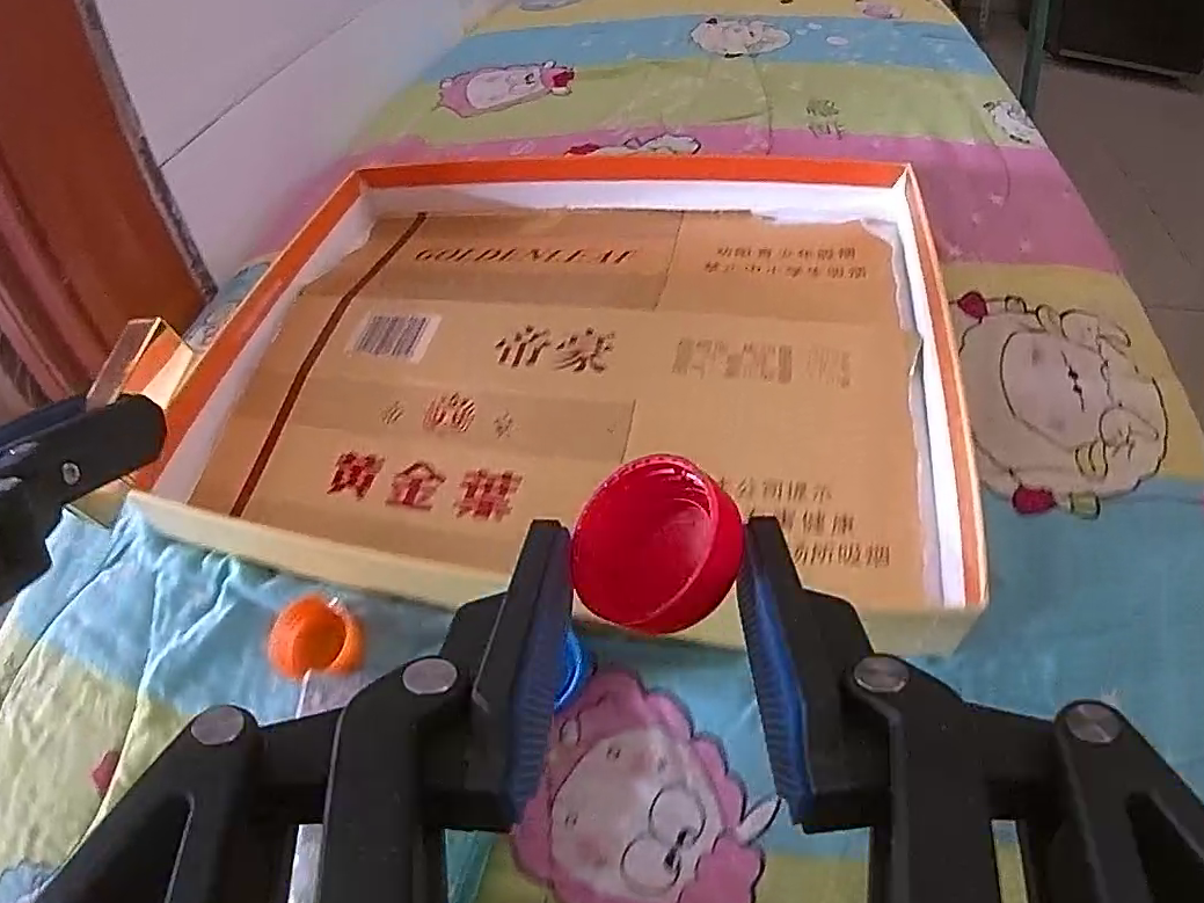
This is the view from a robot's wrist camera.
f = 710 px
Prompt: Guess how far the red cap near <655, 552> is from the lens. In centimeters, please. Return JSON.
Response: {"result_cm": 11.0}

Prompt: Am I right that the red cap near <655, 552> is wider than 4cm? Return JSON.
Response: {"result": false}

